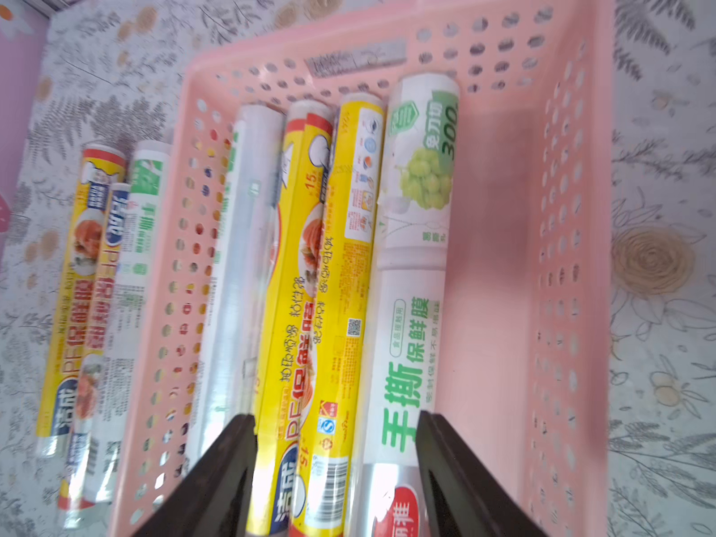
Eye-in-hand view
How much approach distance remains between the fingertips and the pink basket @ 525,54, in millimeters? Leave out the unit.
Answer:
143
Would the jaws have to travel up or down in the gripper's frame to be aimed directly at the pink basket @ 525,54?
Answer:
up
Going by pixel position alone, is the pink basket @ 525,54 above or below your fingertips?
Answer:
above
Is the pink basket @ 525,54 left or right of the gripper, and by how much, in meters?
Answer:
right: 0.108
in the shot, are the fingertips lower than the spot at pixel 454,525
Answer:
no
